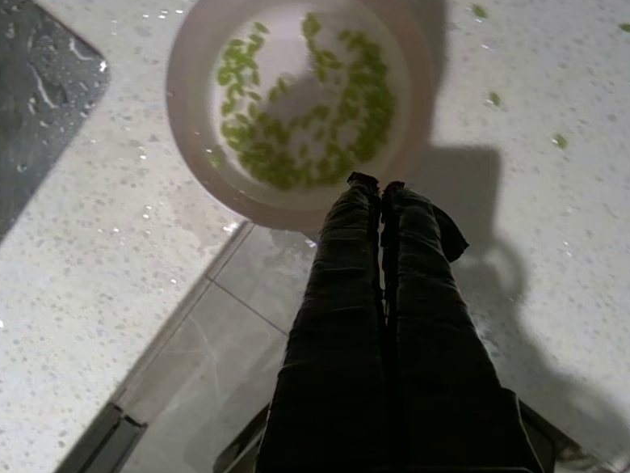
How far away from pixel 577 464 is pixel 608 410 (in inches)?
1.56

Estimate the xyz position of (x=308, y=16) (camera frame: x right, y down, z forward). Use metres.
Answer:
(-0.002, -0.114, 0.272)

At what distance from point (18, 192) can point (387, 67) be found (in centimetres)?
22.0

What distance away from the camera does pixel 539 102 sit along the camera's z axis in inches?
11.47

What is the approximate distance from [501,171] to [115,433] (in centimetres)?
28.4

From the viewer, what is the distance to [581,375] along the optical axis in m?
0.311

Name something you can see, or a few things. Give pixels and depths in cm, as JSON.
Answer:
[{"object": "bowl", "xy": [291, 86], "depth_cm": 27.7}]

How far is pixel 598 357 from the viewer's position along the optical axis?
309 millimetres

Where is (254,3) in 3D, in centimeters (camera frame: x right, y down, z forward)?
(-3.0, -11.8, 26.6)

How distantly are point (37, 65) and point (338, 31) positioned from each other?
0.551 ft

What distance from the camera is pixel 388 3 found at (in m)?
0.259

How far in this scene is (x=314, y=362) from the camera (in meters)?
0.082

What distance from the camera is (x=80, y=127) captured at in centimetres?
29.6

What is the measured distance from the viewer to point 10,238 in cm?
30.7

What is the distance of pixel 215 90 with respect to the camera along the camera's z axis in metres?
0.278
